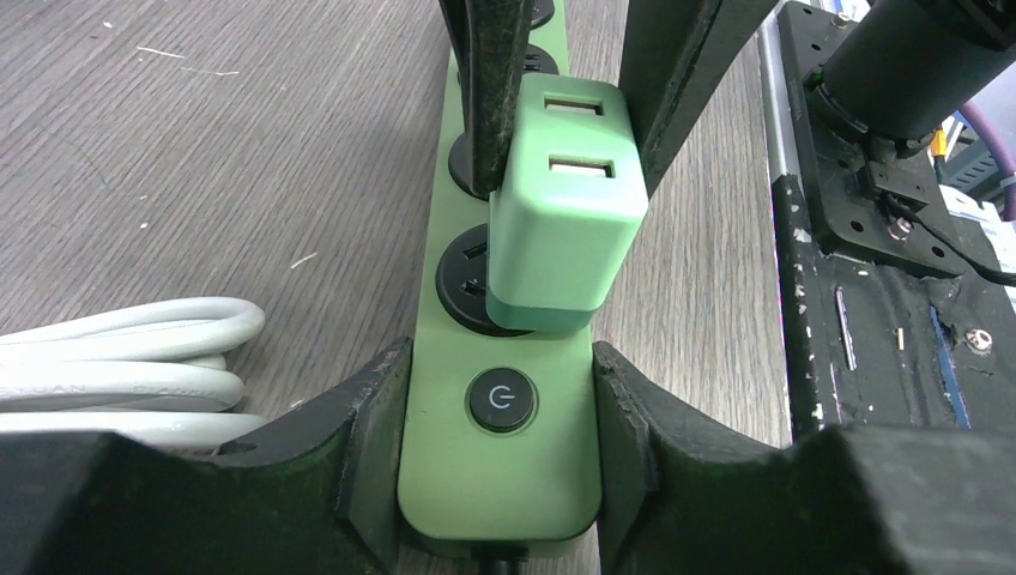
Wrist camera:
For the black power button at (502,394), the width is 15 millimetres.
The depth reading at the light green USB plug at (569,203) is 93 millimetres.
